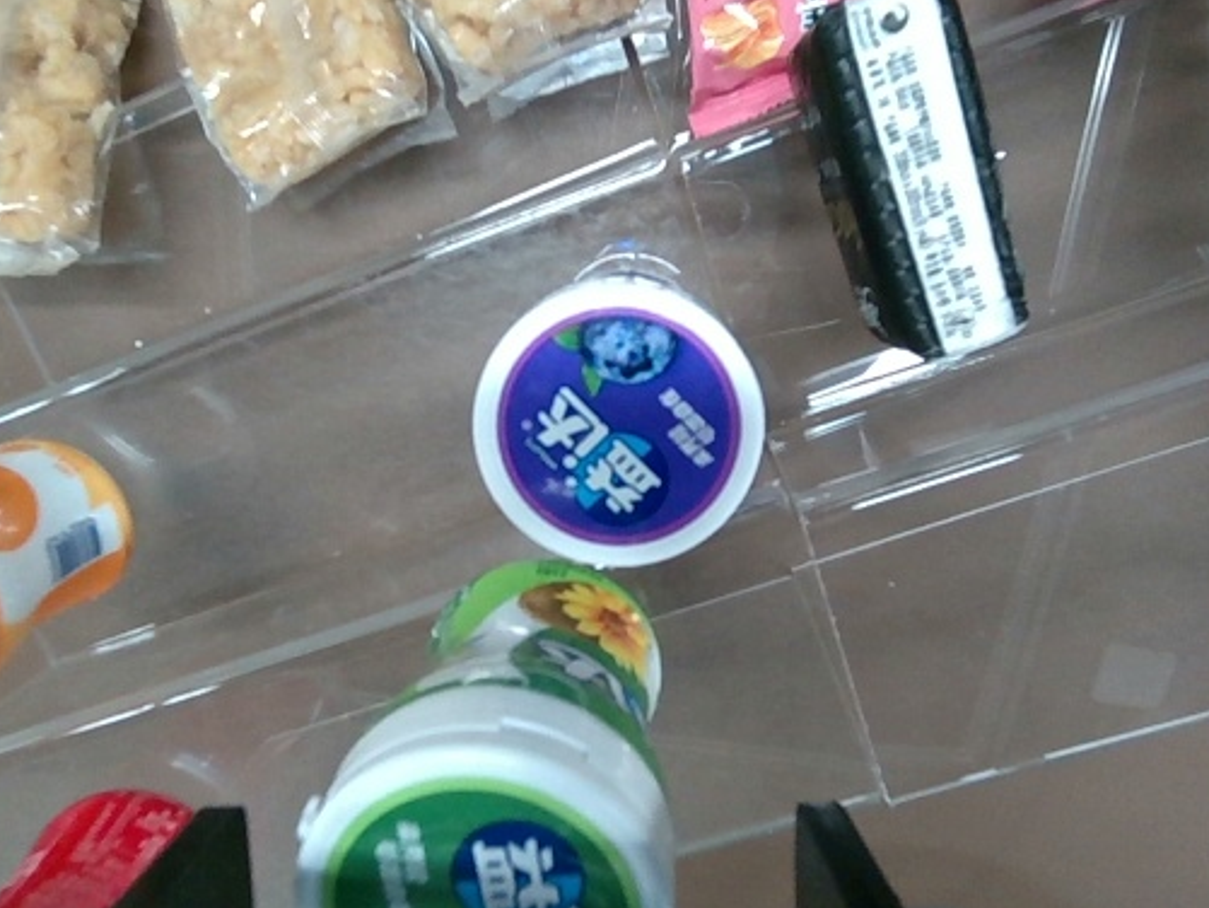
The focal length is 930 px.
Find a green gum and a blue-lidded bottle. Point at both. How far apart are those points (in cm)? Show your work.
Green gum: pixel (493, 870), depth ~ 12.9 cm
Blue-lidded bottle: pixel (621, 421), depth ~ 17.2 cm
Gap across the image ~ 6.8 cm
Depth gap = 17.2 - 12.9 = 4.3 cm
Distance = sqrt(gap across the image**2 + depth gap**2) = sqrt(6.8**2 + 4.3**2) = 8.0 cm
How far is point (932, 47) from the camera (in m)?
0.18
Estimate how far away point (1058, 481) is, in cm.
33.6
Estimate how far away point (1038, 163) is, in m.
0.31
